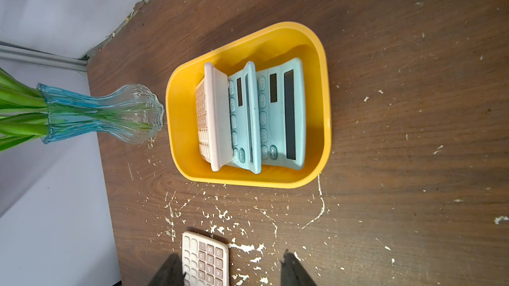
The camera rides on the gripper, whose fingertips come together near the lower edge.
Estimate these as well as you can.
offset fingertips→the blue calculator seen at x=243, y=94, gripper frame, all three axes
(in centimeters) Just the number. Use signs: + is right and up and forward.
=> [+1.6, +3.2, +19.6]
